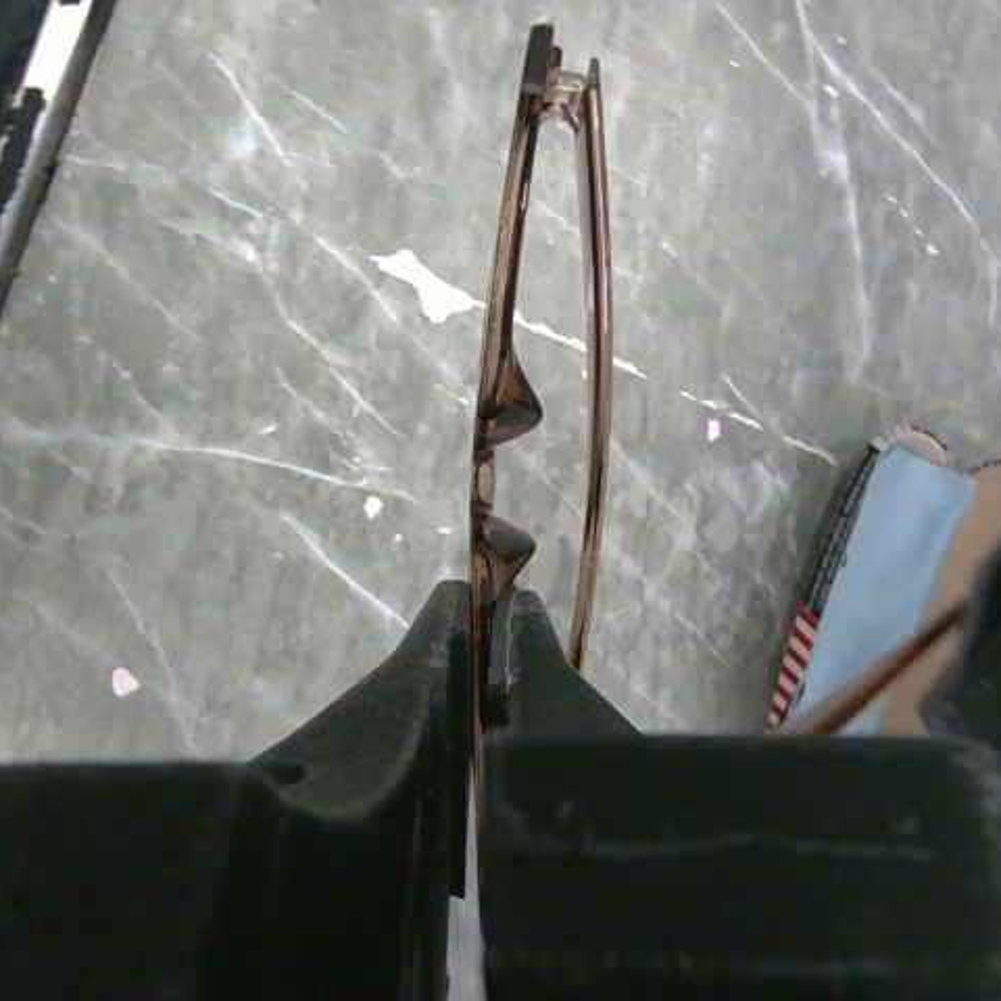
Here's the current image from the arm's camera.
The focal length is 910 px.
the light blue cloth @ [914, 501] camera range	39.2 cm
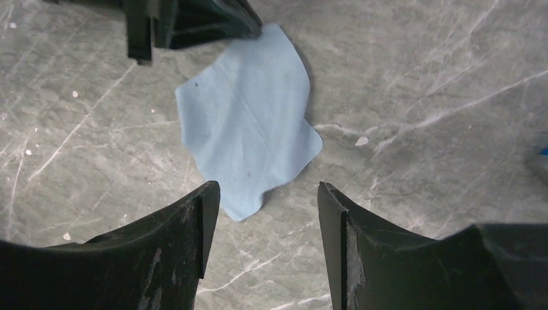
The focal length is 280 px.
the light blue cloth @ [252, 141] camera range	25.6 cm
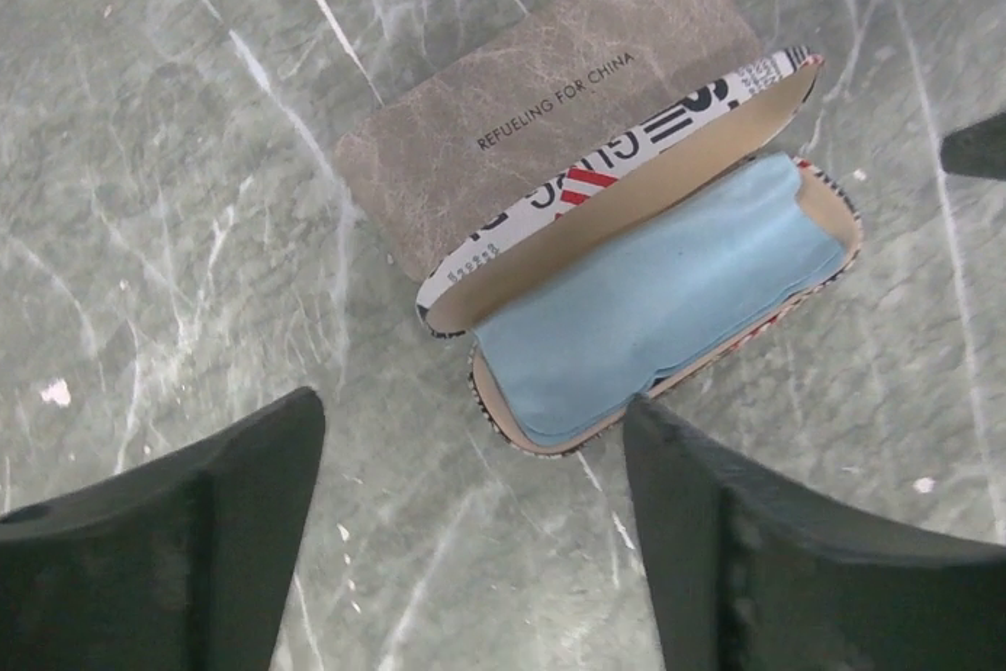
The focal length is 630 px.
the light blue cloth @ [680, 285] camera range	24.5 cm
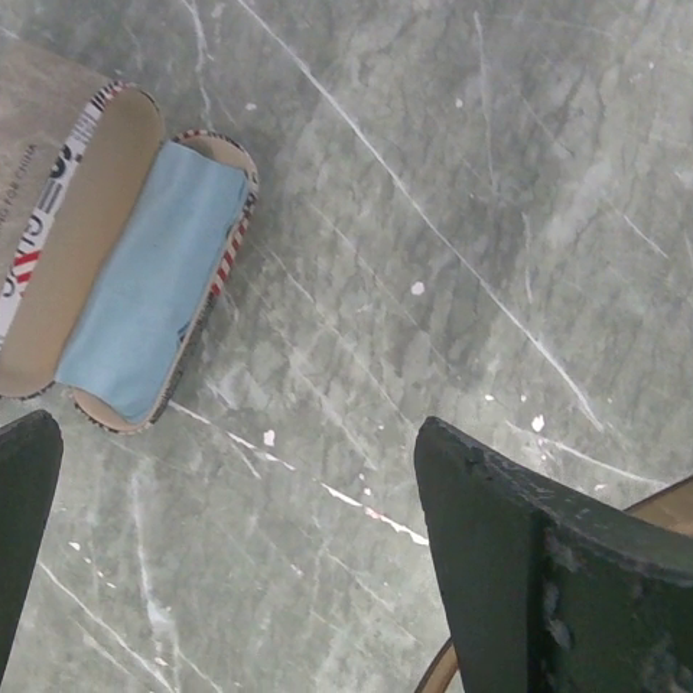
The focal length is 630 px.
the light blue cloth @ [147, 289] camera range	32.6 cm
